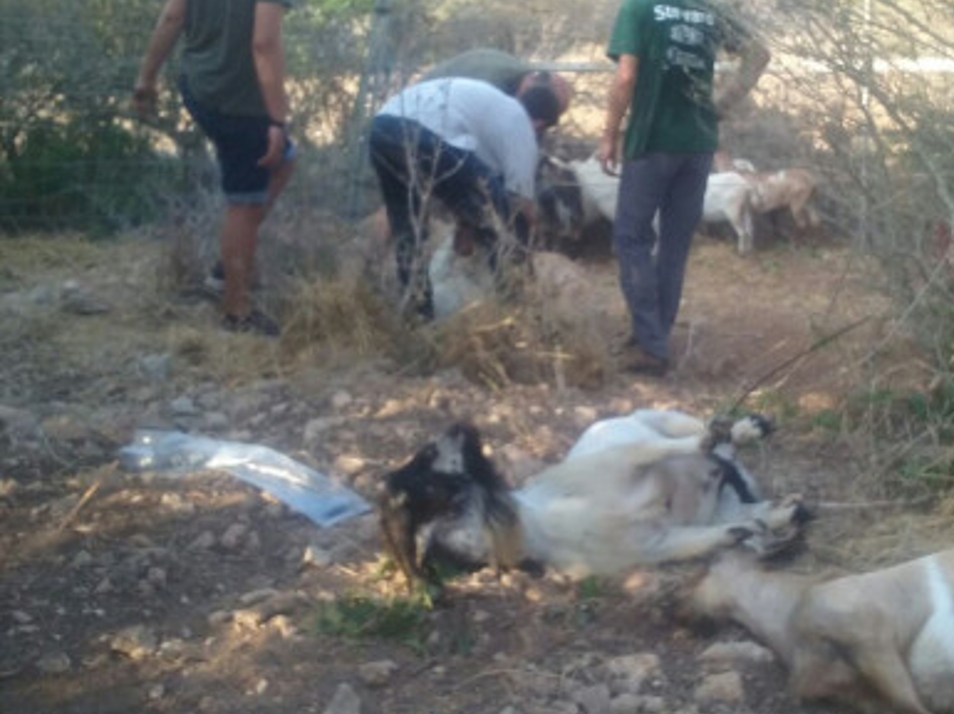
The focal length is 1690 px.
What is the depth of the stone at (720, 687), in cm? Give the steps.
Edges: (694, 692), (744, 687)
Actual size ≈ 12.3 cm
Size in pixels = √((744 − 694)² + (692 − 687)²) = 50 px
Distance = focal length × actual size / size in pixels = 1690 × 12.3 / 50 = 415.7 cm
